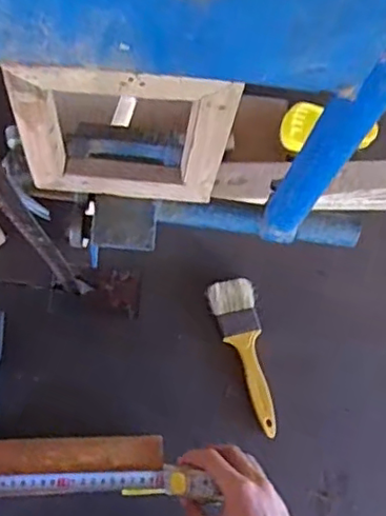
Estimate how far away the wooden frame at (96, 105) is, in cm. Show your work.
Edge pixels: (2, 76), (242, 96)
Real size across the view ≈ 16.7 cm
Size in pixels = √((242 − 2)² + (96 − 76)²) = 241 px
Focal length ≈ 610 px
Distance from the camera = focal length × real size / size in pixels = 610 × 16.7 / 241 = 42.3 cm
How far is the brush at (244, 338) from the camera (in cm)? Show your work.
Edge pixels: (225, 279), (274, 438)
Real size across the view ≈ 19.1 cm
Size in pixels = √((274 − 225)² + (438 − 279)²) = 166 px
Distance from the camera = focal length × real size / size in pixels = 610 × 19.1 / 166 = 70.2 cm
